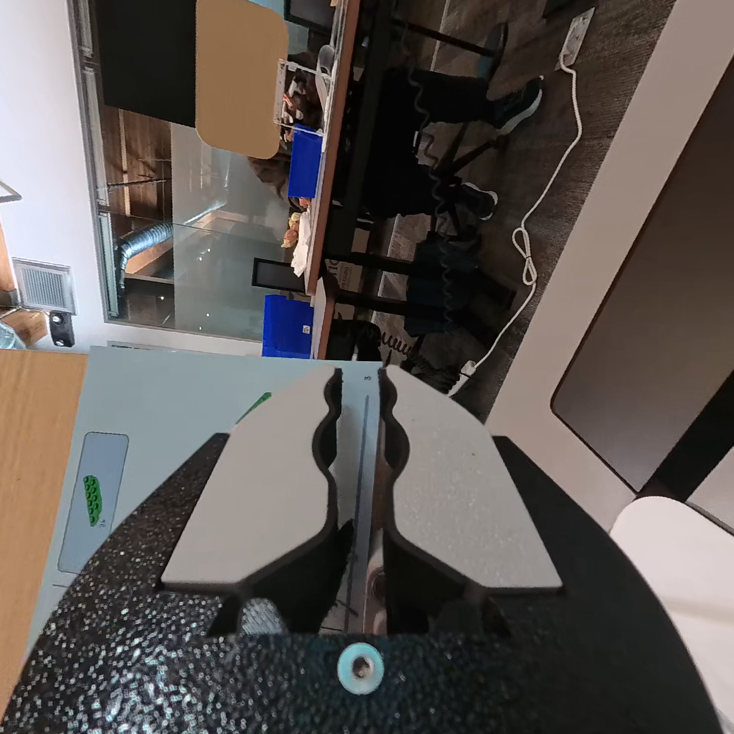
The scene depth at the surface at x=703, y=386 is 201 millimeters.
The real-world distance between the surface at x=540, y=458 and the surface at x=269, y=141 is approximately 1261 millimeters.
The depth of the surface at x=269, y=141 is 1226 millimeters.
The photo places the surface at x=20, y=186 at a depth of 2937 millimeters.
